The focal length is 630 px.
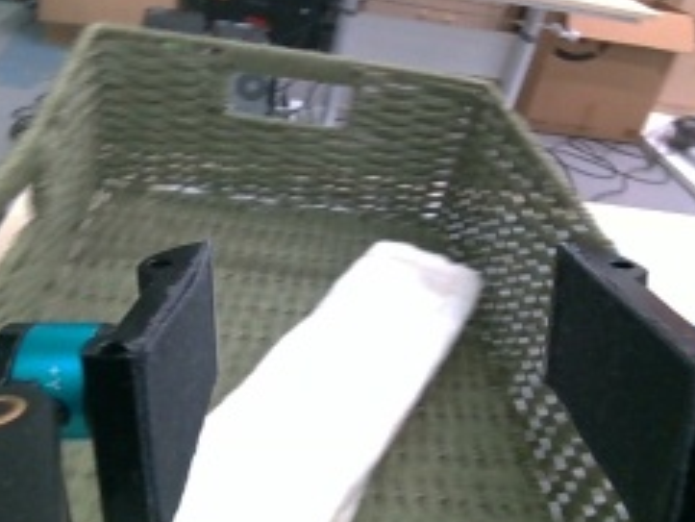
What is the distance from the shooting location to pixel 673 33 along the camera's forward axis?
2275mm

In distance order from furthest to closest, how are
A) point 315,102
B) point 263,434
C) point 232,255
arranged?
point 315,102 → point 232,255 → point 263,434

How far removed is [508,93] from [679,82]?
1278 mm

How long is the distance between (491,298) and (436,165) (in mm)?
121

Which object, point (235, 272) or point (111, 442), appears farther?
point (235, 272)

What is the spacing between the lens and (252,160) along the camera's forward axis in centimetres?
43.4

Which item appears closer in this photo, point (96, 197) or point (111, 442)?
point (111, 442)

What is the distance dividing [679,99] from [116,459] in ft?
10.74

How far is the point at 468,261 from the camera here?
1.331 ft

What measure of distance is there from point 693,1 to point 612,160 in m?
0.83

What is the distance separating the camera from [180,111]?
1.331 ft

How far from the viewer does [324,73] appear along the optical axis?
398 millimetres

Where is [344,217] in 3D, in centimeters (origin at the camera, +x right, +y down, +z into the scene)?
(-0.3, -3.2, 45.8)

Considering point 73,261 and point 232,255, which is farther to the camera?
point 232,255

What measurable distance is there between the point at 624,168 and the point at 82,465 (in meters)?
2.45

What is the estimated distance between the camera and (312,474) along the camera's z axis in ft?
0.90

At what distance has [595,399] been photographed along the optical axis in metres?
0.09

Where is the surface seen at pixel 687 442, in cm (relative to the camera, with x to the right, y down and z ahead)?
(3.7, 2.0, 6.9)

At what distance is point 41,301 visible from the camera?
32.4 cm

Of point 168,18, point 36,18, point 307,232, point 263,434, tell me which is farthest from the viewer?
point 36,18

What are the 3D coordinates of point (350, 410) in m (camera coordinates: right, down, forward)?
(0.001, 0.073, 0.304)

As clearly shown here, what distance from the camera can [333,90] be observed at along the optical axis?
6.493 feet

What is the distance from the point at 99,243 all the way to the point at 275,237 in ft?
0.37
